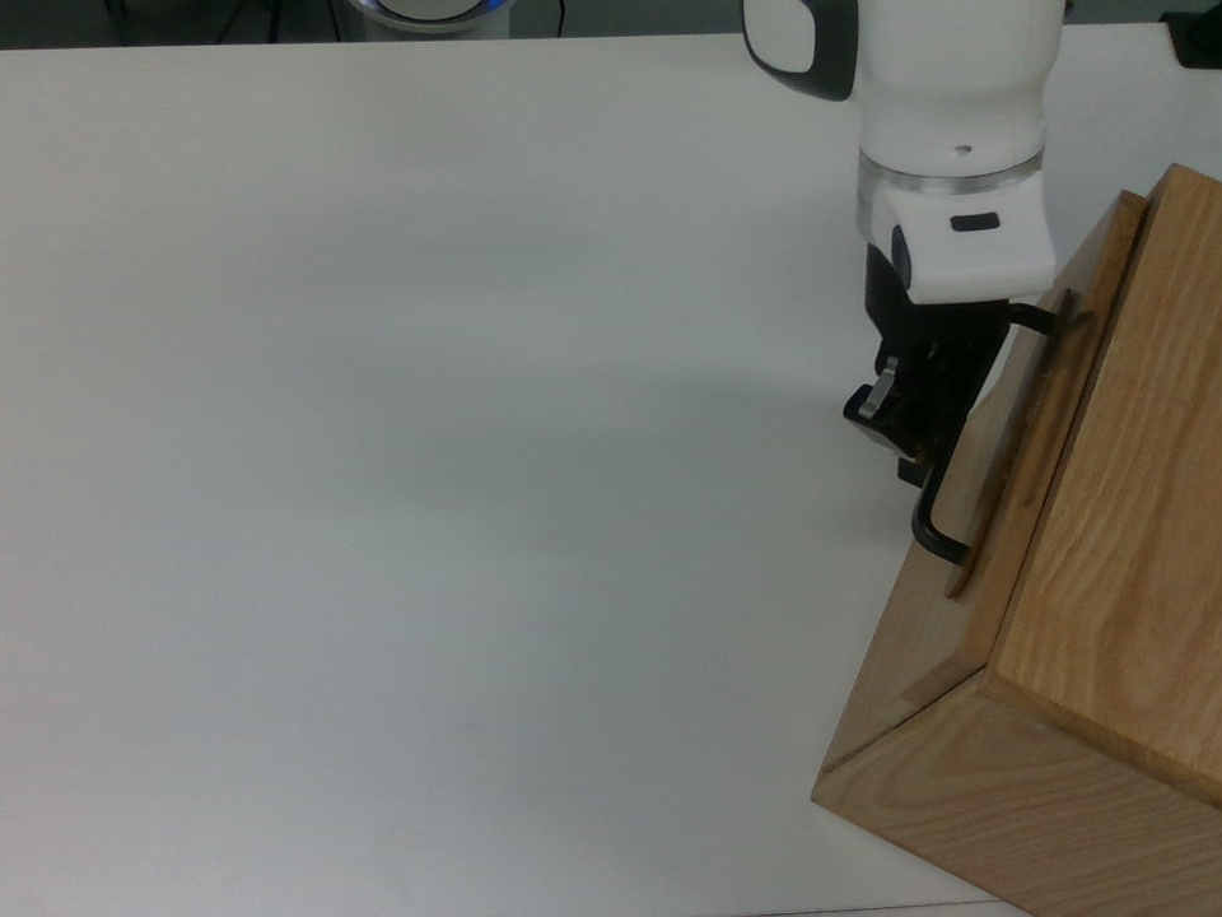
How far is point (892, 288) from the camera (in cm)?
60.2
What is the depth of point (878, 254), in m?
0.602
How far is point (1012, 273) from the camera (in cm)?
52.0
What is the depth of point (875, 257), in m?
0.605
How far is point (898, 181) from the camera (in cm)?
55.3
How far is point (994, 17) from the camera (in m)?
0.490
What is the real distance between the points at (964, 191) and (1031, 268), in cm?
5.1
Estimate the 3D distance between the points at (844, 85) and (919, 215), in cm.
7.9
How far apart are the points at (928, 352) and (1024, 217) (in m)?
0.111
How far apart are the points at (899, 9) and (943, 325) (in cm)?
16.8
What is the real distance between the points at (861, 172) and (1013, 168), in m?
0.075
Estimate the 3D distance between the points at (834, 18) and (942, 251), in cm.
12.4
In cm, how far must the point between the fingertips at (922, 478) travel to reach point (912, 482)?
1.5
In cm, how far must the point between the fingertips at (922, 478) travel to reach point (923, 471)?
2.0
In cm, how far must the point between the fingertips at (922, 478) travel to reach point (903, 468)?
2.1
